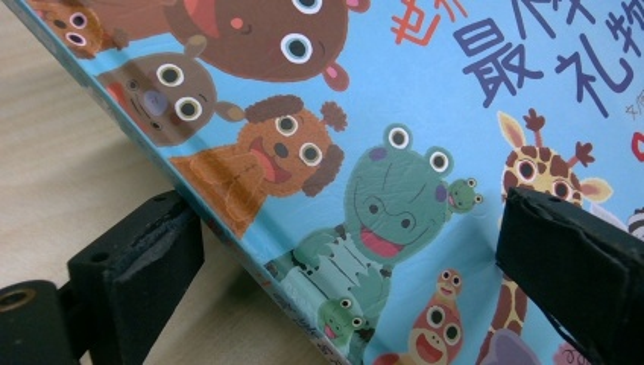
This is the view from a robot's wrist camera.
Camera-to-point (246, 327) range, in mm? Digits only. 113
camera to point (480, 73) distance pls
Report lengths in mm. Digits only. 102
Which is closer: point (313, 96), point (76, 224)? point (313, 96)
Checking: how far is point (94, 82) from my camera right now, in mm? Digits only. 70
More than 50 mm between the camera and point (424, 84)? Yes.
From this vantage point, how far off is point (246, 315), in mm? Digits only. 115
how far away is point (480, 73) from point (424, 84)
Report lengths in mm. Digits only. 22
